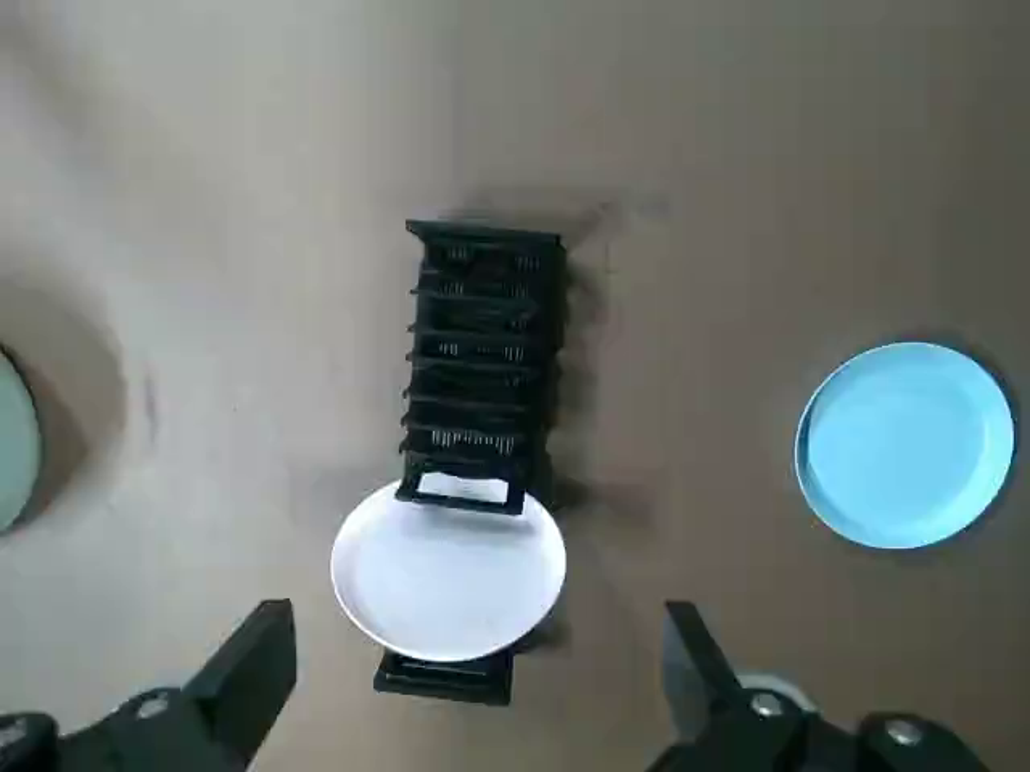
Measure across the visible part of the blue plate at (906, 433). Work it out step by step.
Physical size ≈ 18.7 cm
Edge pixels: (905, 343), (905, 547)
Size in the image = 547 - 343 = 204 px
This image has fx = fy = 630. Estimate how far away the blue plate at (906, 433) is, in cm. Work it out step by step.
Depth = focal length · physical size / size in the image = 630 · 18.7 / 204 = 57.8 cm
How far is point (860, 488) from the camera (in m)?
0.57
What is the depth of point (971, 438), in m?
0.55
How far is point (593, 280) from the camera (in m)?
0.55
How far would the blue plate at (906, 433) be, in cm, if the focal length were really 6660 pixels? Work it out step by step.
Depth = focal length · physical size / size in the image = 6660 · 18.7 / 204 = 610.5 cm
